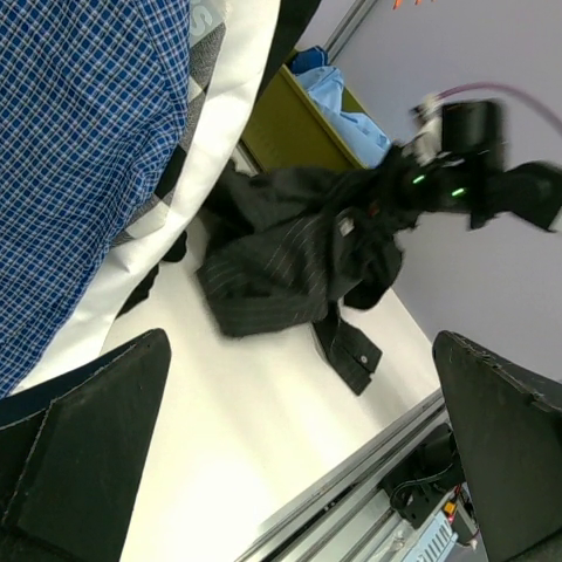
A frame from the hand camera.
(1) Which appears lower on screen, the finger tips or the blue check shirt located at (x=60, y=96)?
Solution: The finger tips
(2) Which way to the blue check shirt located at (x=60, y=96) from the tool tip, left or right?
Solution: Left
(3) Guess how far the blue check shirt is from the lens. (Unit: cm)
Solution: 24.8 centimeters
